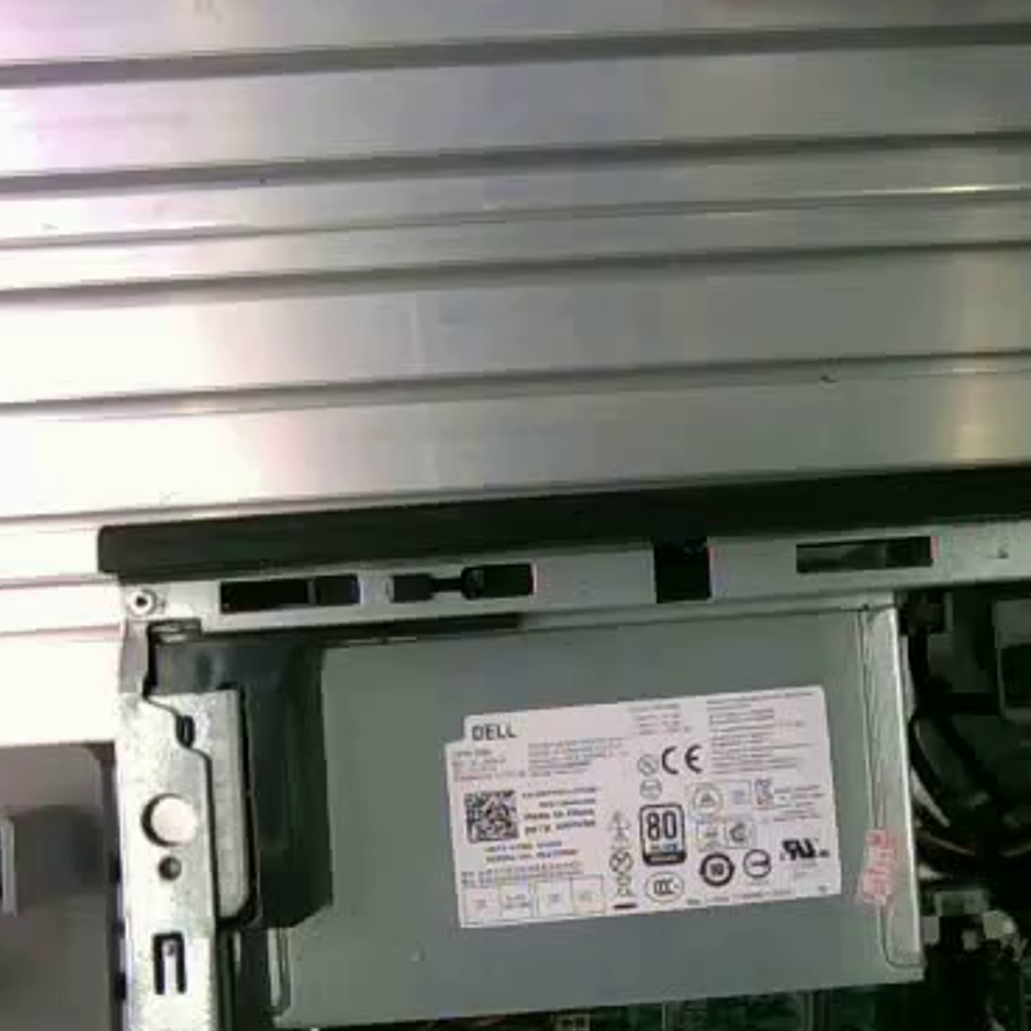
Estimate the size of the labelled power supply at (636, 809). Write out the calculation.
True span ≈ 11.7 cm
Opposite edges: (327, 834), (907, 788)
Span in the image = √((907 − 327)² + (834 − 788)²) = 582 px
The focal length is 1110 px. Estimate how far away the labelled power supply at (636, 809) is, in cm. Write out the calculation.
Distance = focal length × true span ÷ span in the image = 1110 × 11.7 ÷ 582 = 22.3 cm
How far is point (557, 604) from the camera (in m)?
0.214
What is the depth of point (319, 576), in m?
0.213
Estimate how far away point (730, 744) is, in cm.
22.3
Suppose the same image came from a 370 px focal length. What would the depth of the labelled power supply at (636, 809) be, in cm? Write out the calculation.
Distance = focal length × true span ÷ span in the image = 370 × 11.7 ÷ 582 = 7.4 cm
